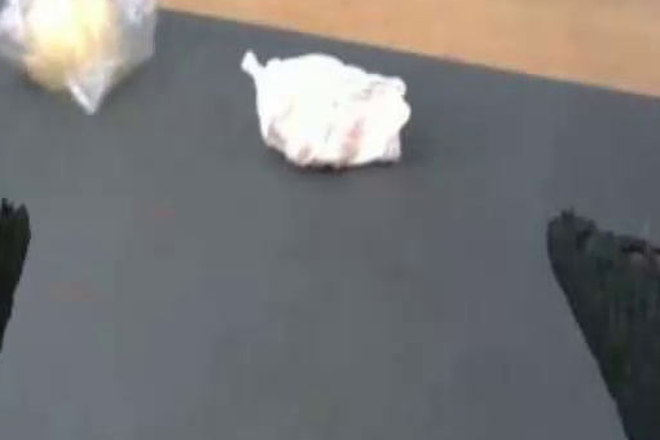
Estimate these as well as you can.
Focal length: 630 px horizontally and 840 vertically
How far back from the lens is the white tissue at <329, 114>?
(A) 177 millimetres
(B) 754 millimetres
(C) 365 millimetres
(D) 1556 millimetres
(C) 365 millimetres

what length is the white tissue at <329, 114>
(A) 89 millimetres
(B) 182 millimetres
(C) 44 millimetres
(A) 89 millimetres

